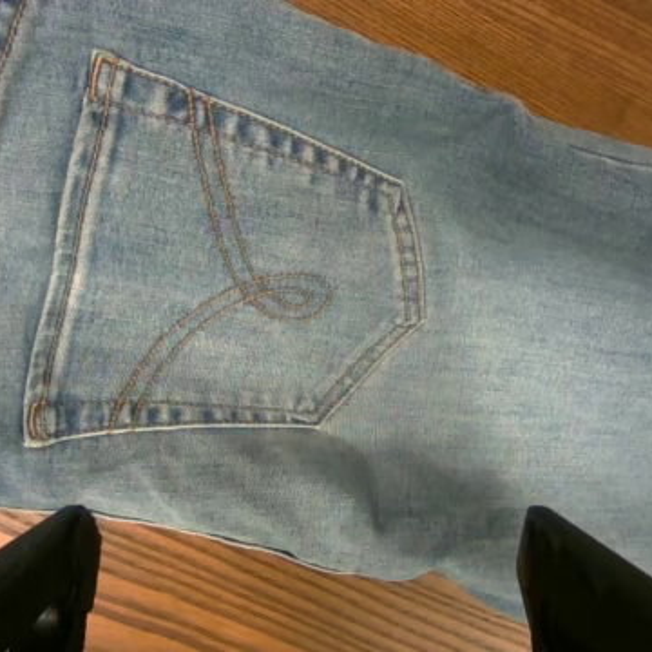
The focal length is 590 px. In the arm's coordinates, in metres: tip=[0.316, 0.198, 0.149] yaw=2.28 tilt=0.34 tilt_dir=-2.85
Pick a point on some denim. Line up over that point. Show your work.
Denim: at (185, 272)
Where the gripper would land: (255, 350)
Gap right in the picture ≈ -0.028 m
Gap up in the picture ≈ 0.033 m
Picture right, in the arm's axes = (cos(yaw), sin(yaw)) = (cos(2.28), sin(2.28)) = (-0.651, 0.759)
Picture up, in the arm's axes = (-sin(yaw), cos(yaw)) = (-0.759, -0.651)
Move = gap right × picture right + gap up × picture up = -0.028 × (-0.651, 0.759) + 0.033 × (-0.759, -0.651) = (-0.007, -0.043) m
New position = tip + move = (0.316, 0.198) + (-0.007, -0.043) = (0.309, 0.155) m
Distance to move = √((-0.007)² + (-0.043)²) = 0.044 m
Lined up before moving (within 0.02 m)? 0.044 ≥ 0.02, so no
